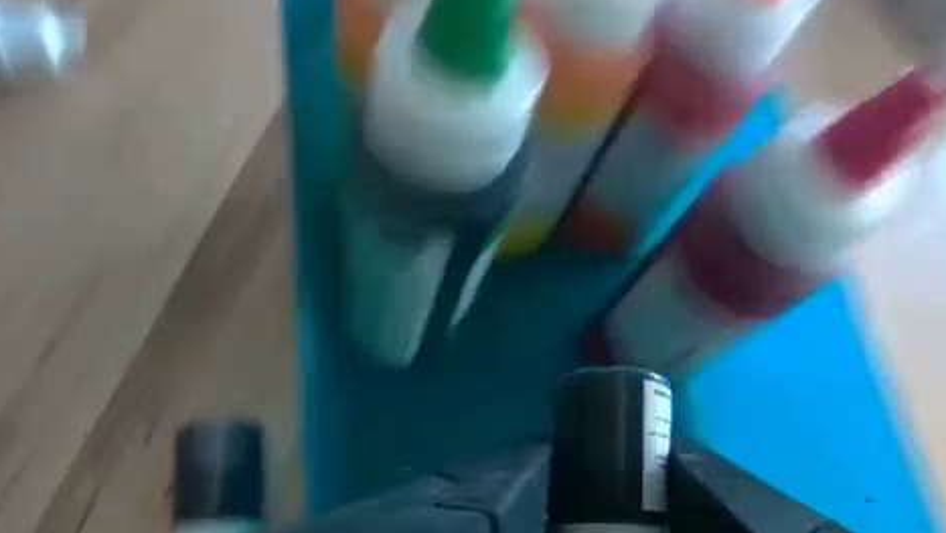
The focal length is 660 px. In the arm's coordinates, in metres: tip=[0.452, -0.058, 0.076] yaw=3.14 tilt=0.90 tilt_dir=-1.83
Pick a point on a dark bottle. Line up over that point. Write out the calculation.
Dark bottle: at (610, 481)
Where the gripper would land: (618, 459)
Offset right in the image ≈ -0.006 m
Offset up in the image ≈ -0.007 m
Image right, in the arm's axes = (cos(yaw), sin(yaw)) = (cos(3.14), sin(3.14)) = (-1.000, 0.002)
Image up, in the arm's axes = (-sin(yaw), cos(yaw)) = (-0.002, -1.000)
Move = offset right * image right + offset up * image up = -0.006 * (-1.000, 0.002) + (-0.007) * (-0.002, -1.000) = (0.006, 0.007) m
Target = tip + move = (0.452, -0.058) + (0.006, 0.007) = (0.458, -0.051) m
Length of the move = sqrt(0.006^2 + 0.007^2) = 0.009 m
Lined up before moving (within 0.02 m)? 0.009 < 0.02, so yes
